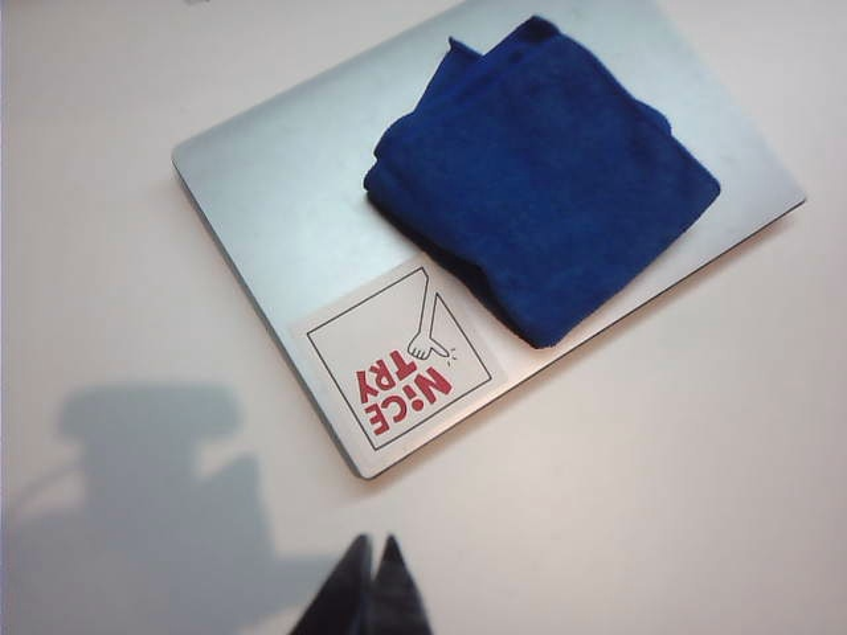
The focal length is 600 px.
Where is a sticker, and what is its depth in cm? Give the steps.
Location: (395, 349)
Edge pixels: (362, 289), (434, 422)
Span in pixels = √((434 - 362)² + (422 - 289)²) = 151 px
Actual span ≈ 8.8 cm
Depth = focal length × actual span / span in pixels = 600 × 8.8 / 151 = 35.0 cm
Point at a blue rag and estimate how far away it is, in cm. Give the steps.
Location: (536, 179)
Edge pixels: (430, 80), (640, 270)
Span in pixels = √((640 - 430)² + (270 - 80)²) = 283 px
Actual span ≈ 17.3 cm
Depth = focal length × actual span / span in pixels = 600 × 17.3 / 283 = 36.7 cm
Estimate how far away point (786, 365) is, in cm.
37.2
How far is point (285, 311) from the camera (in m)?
0.343
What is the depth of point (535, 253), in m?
0.332
